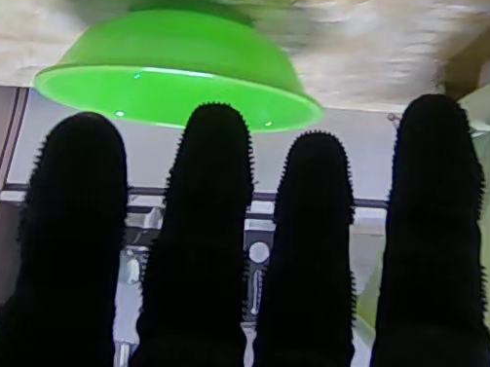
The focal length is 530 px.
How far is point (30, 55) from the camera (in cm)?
45.4
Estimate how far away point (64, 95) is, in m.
0.35
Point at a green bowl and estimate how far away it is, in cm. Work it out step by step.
Pixel: (160, 61)
Edge pixels: (61, 61), (296, 74)
Size in the image = sqrt((296 - 61)**2 + (74 - 61)**2) = 235 px
Physical size ~ 12.8 cm
Distance from the camera = focal length * physical size / size in the image = 530 * 12.8 / 235 = 28.9 cm
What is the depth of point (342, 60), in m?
0.41
